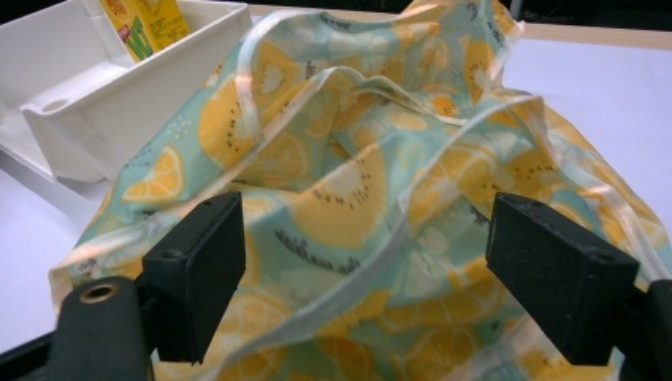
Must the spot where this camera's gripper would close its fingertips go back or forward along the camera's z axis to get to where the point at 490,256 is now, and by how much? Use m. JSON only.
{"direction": "back", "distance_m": 0.021}

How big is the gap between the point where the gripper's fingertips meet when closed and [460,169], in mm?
41

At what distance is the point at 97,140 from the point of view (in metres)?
0.246

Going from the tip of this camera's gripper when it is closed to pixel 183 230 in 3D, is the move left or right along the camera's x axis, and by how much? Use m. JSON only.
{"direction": "left", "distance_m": 0.042}

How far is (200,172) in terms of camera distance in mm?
170

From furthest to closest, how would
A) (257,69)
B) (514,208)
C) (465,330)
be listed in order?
(257,69) → (465,330) → (514,208)

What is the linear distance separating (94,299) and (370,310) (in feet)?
0.243

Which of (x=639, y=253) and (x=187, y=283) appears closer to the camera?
(x=187, y=283)

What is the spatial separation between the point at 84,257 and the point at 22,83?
1.349 ft

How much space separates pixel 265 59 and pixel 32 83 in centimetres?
41.6

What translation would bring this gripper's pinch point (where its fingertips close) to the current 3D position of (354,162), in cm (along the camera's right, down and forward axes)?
(-0.2, -1.6, 1.2)

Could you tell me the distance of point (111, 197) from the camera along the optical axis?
0.515 ft

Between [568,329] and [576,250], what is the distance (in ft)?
0.052

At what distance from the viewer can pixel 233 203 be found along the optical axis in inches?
3.42

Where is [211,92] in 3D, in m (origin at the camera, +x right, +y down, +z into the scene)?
(-0.063, -0.049, 0.175)

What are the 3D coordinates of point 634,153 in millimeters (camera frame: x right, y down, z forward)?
(199, -25, 228)

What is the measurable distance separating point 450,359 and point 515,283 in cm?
7.6

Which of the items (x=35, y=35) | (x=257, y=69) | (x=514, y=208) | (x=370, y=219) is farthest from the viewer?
(x=35, y=35)

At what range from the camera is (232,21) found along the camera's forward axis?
0.303m

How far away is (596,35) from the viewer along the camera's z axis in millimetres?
354

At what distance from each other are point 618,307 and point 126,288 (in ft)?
0.293

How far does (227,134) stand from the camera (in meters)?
0.173

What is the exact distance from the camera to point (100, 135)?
24.5 cm

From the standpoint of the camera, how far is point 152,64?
25.7 cm

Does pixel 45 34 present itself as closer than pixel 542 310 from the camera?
No

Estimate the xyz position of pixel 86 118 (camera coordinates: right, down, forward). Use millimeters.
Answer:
(-169, -49, 232)

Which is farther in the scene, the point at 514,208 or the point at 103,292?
the point at 514,208
